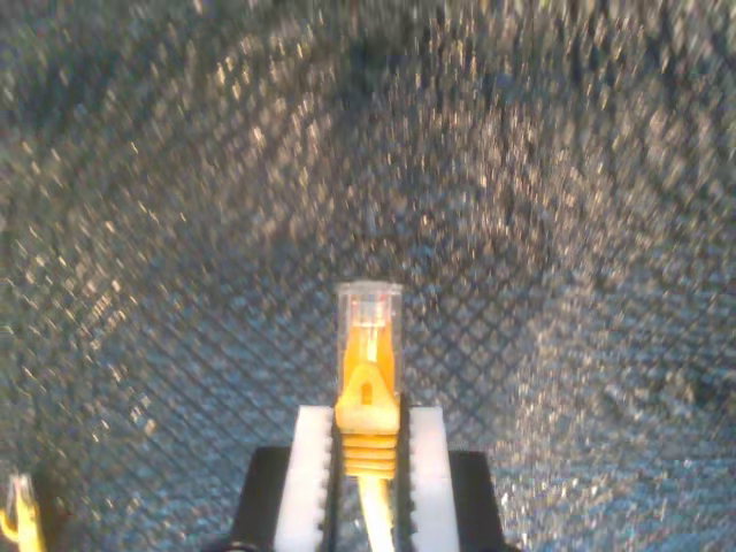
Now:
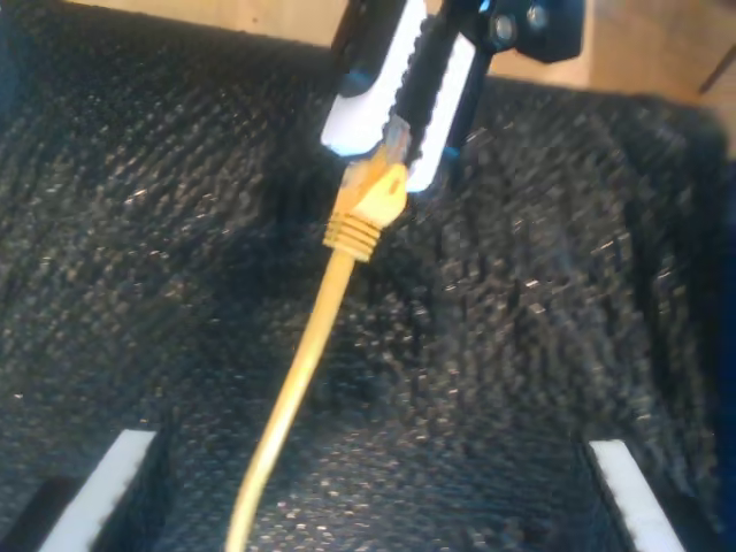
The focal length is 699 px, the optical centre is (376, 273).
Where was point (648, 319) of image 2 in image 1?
out of view
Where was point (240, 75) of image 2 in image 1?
out of view
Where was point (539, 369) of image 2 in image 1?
[708, 148]
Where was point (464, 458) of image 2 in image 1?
[591, 294]
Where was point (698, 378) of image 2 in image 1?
out of view
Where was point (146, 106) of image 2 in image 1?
out of view
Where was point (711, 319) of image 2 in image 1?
out of view
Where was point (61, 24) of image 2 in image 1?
out of view
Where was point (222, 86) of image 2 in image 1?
out of view
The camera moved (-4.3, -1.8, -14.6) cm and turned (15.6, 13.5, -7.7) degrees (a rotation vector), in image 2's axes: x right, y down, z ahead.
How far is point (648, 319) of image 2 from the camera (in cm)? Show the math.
In image 1: out of view, so can't triangulate
Estimated depth ~ 48.0 cm
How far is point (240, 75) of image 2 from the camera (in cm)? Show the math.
In image 1: out of view, so can't triangulate
Estimated depth ~ 46.8 cm
